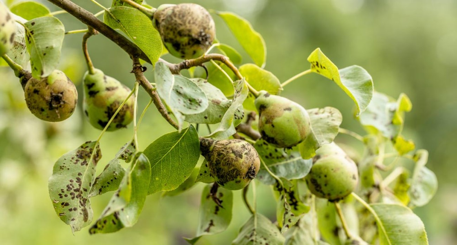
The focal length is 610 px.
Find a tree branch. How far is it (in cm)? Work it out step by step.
Pixel: (151, 91)
Endpoints: (132, 58), (176, 128)
Size in the image = √((176 - 132)² + (128 - 58)²) = 83 px
True size ≈ 4.9 cm
Distance = focal length × true size / size in the image = 610 × 4.9 / 83 = 36.0 cm
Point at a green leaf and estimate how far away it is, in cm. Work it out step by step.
Pixel: (75, 185)
Endpoints: (72, 231), (83, 144)
Size in the image = √((83 - 72)² + (231 - 144)²) = 88 px
True size ≈ 5.3 cm
Distance = focal length × true size / size in the image = 610 × 5.3 / 88 = 36.7 cm
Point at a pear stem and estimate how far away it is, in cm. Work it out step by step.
Pixel: (86, 51)
Endpoints: (88, 26), (89, 73)
Size in the image = √((89 - 88)² + (73 - 26)²) = 47 px
True size ≈ 3.1 cm
Distance = focal length × true size / size in the image = 610 × 3.1 / 47 = 40.2 cm
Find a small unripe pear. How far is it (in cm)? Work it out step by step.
Pixel: (106, 101)
Endpoints: (88, 71), (122, 127)
Size in the image = √((122 - 88)² + (127 - 71)²) = 66 px
True size ≈ 4.5 cm
Distance = focal length × true size / size in the image = 610 × 4.5 / 66 = 41.6 cm
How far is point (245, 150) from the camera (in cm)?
35.8
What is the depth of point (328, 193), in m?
0.411
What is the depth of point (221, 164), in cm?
35.3
